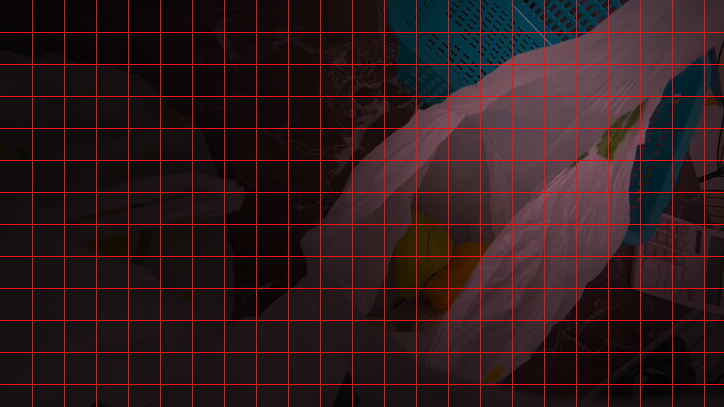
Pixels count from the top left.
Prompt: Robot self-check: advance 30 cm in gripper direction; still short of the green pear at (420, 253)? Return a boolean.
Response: False

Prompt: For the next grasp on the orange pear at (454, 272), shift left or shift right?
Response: right

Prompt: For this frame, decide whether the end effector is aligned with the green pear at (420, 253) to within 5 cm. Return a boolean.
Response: False

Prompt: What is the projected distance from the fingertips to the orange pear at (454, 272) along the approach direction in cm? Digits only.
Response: 17.5

